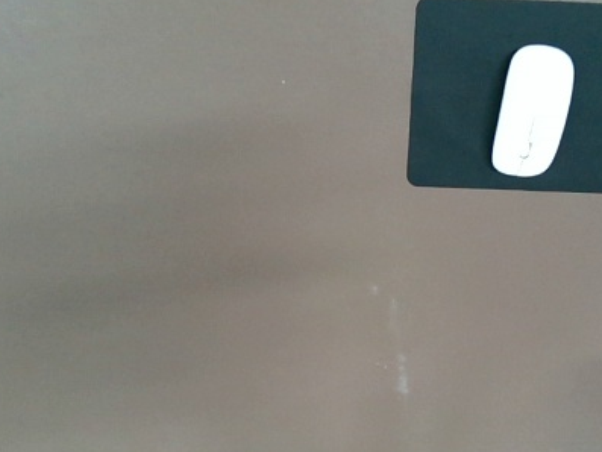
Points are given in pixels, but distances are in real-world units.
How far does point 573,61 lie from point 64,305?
1.778 ft

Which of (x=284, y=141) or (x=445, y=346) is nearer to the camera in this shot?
(x=284, y=141)

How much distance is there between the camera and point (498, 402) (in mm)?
615

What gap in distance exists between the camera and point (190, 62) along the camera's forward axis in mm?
532

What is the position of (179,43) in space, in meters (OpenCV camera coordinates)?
(-0.101, -0.154, 0.528)

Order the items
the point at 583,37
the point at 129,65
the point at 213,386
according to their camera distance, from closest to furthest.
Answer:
the point at 583,37 < the point at 129,65 < the point at 213,386

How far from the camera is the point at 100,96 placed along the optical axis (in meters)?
0.550

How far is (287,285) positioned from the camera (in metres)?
0.594

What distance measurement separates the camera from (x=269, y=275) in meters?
0.592

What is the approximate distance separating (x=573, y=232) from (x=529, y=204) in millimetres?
55

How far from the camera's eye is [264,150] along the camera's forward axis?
1.804ft

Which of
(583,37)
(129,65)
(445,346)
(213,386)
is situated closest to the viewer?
(583,37)

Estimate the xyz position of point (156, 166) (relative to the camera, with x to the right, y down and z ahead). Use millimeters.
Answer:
(-131, -54, 566)

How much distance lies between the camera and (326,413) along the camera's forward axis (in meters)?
0.641

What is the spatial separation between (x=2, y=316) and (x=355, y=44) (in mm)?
451

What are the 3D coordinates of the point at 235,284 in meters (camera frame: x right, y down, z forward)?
(-0.064, 0.060, 0.599)

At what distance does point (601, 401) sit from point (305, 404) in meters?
0.329

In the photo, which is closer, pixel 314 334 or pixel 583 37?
pixel 583 37

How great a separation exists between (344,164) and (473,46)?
151 mm

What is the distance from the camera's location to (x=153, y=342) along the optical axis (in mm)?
631

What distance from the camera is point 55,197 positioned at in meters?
0.588

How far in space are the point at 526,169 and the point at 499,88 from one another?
75mm

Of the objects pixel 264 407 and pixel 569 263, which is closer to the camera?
pixel 569 263
